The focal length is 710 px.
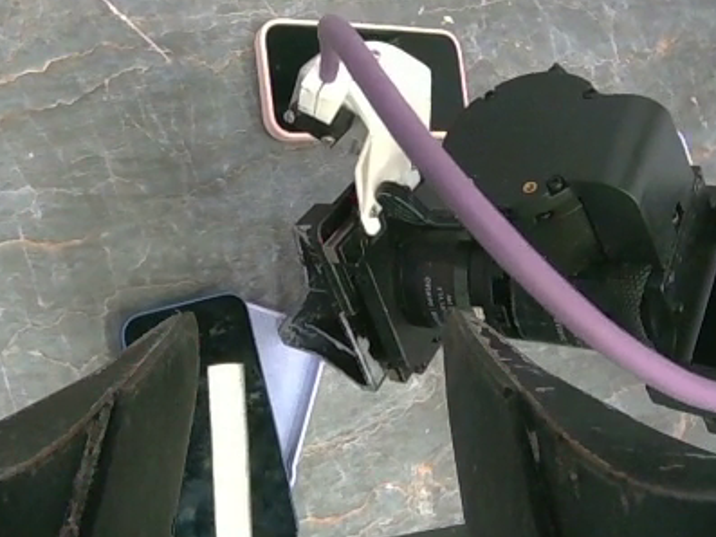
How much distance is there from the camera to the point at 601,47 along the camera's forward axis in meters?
0.582

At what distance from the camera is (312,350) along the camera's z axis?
0.397 meters

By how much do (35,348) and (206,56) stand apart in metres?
0.193

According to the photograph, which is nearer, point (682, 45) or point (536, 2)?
point (536, 2)

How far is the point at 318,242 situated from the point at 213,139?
14.3cm

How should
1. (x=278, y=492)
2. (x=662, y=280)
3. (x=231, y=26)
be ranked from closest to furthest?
(x=662, y=280) → (x=278, y=492) → (x=231, y=26)

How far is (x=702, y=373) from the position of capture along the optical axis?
232 mm

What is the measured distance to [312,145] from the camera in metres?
0.446

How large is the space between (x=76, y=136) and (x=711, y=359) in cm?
32.1

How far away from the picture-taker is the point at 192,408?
141 millimetres

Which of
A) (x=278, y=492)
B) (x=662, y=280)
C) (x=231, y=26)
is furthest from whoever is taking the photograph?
(x=231, y=26)

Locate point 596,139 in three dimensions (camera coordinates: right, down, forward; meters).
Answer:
(0.070, -0.038, 0.209)

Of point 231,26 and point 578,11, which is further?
point 578,11

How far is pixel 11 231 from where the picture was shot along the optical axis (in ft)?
1.174

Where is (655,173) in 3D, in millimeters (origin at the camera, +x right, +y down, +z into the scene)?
(88, -28, 212)

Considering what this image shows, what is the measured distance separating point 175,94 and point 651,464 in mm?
377

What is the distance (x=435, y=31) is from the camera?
48.6cm

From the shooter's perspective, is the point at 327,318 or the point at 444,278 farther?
the point at 327,318

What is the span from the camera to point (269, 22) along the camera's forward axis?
426 mm

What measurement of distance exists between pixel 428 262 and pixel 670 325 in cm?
10.3

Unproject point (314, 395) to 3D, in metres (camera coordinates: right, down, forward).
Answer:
(-0.026, 0.075, 0.423)

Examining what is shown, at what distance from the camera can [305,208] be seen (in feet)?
1.444

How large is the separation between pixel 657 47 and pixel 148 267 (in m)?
0.479
